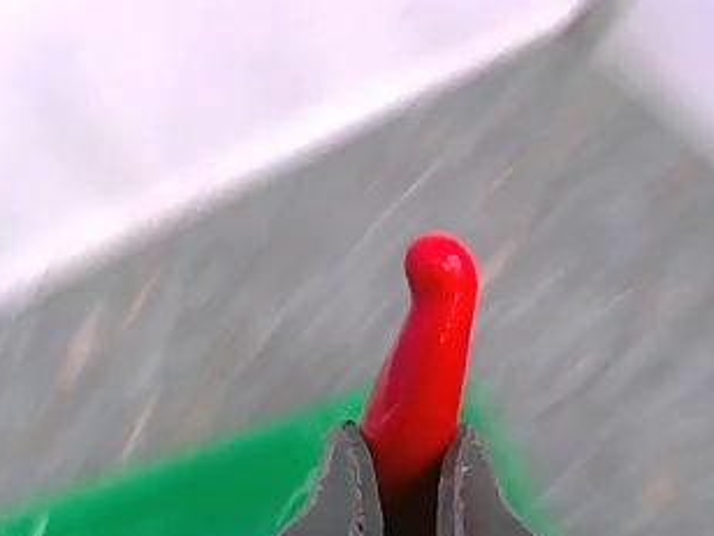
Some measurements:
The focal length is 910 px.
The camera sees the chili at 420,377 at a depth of 0.13 m.
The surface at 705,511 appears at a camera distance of 0.54 m.
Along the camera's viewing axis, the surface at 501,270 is 0.63 m out.
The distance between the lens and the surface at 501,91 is 0.74 m.
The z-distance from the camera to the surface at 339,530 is 0.10 m.
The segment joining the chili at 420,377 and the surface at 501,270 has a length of 0.51 m.
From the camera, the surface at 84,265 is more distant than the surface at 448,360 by 0.48 m.
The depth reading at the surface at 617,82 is 0.77 m.
